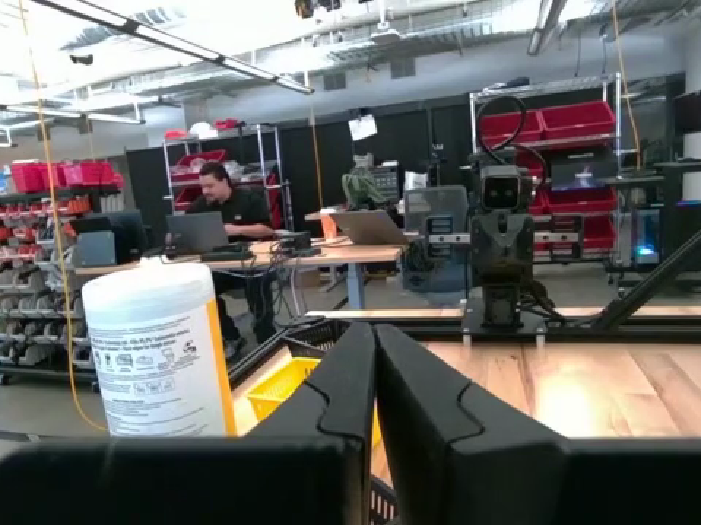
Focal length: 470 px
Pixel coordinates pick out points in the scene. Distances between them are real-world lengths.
| range the spot at pixel (x=508, y=271) to the spot at pixel (x=98, y=299) | 1.9 feet |
| the spot at pixel (x=508, y=271) z distance from camera | 2.4 feet |
| front-most of the spot at pixel (x=595, y=149), the spot at pixel (x=342, y=245) | the spot at pixel (x=342, y=245) |
| distance between the spot at pixel (x=503, y=315) and the spot at pixel (x=431, y=53) | 14.5 feet |
| less depth (the spot at pixel (x=24, y=229) vs the spot at pixel (x=98, y=299)) | the spot at pixel (x=98, y=299) |
| estimated depth of the spot at pixel (x=503, y=315) | 2.4 feet |
| depth reading for the spot at pixel (x=431, y=53) | 15.1 feet |
